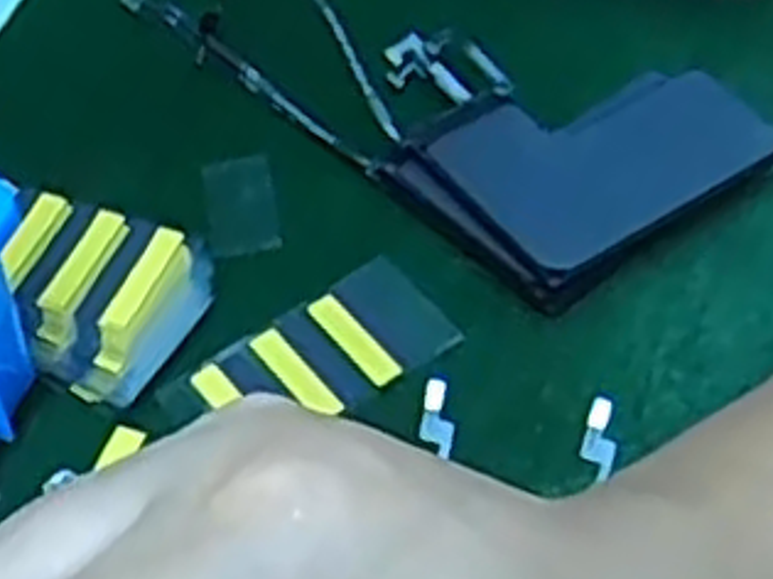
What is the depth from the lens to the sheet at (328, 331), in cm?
34.0
